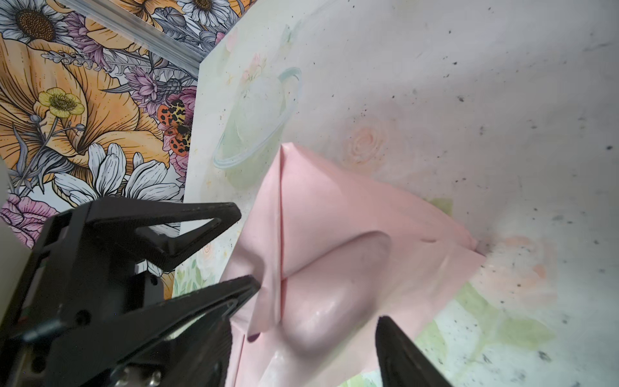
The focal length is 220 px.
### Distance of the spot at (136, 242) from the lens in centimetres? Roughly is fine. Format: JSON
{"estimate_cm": 14}

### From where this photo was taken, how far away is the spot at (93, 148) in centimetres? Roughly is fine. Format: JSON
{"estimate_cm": 51}

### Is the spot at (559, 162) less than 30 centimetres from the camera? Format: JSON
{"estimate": true}

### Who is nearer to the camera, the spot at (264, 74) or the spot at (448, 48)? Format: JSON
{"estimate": "spot at (448, 48)"}

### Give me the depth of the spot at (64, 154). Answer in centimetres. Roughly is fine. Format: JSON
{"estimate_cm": 48}

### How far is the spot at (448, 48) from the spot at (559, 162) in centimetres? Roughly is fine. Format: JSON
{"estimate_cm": 12}

